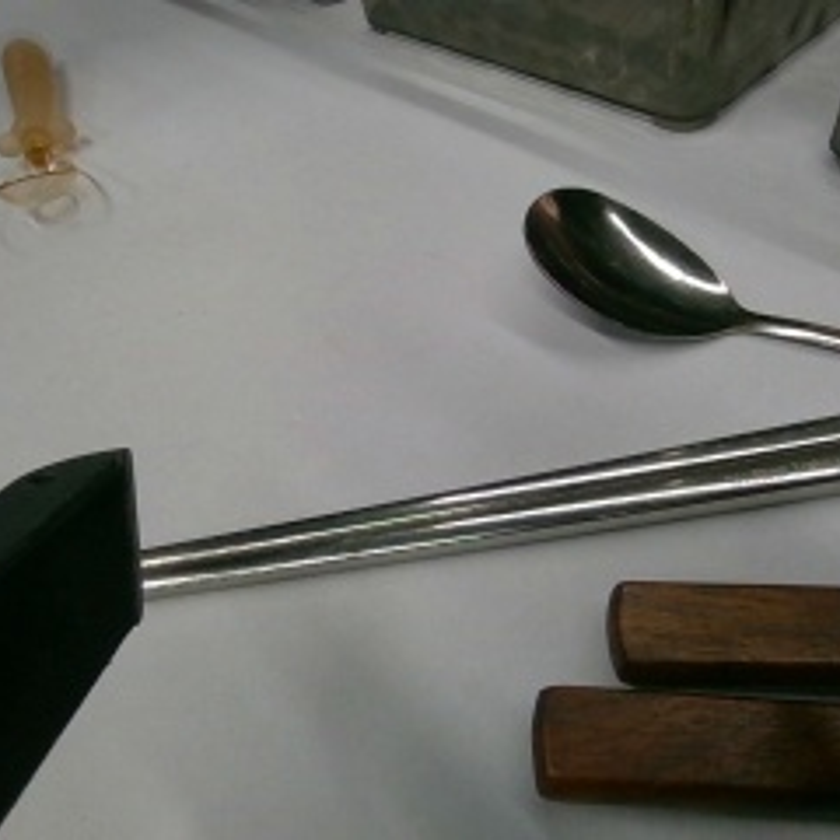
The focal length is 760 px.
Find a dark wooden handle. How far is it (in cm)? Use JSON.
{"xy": [698, 635], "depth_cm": 11.5}
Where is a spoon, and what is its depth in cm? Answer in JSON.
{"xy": [614, 260], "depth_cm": 16.5}
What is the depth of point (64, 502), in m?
0.08
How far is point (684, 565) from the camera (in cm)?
13.2
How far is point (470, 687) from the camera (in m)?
0.13
